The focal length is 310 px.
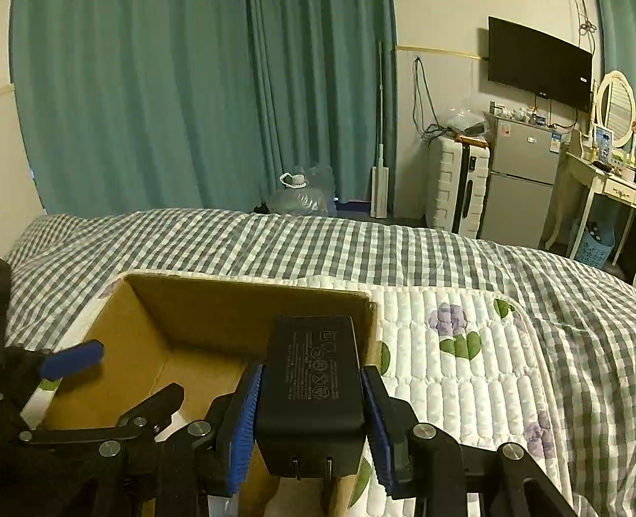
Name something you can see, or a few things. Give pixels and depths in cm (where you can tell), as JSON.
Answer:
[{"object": "dressing table", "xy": [620, 187]}, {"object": "small fridge", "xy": [521, 177], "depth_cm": 133.7}, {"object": "water jug", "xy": [303, 192]}, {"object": "grey checked cover", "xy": [461, 257], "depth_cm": 38.1}, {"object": "black power adapter", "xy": [313, 376], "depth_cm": 10.7}, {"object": "white floral quilt", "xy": [461, 381], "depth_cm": 24.2}]

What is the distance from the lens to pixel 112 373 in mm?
214

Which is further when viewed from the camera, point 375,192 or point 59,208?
point 375,192

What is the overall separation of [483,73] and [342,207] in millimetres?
1372

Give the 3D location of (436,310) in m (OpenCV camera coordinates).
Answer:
(0.130, 0.054, 0.313)

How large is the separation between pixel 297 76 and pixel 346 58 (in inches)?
13.81

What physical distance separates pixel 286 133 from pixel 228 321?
79.83 inches

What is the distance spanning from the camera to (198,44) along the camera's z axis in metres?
1.222

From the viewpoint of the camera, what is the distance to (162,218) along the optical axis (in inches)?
20.25

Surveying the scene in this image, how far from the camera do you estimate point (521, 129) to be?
1.219 meters

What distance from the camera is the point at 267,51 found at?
1728 mm

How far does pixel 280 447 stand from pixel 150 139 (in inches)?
52.55

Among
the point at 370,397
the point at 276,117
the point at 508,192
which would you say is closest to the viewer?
the point at 370,397

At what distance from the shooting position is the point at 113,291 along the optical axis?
0.734 feet

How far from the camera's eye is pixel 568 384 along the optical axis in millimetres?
187

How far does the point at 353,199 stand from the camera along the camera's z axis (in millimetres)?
2182

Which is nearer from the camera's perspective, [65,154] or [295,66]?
[65,154]

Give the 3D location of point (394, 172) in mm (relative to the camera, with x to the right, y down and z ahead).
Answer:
(512, -586, 1971)
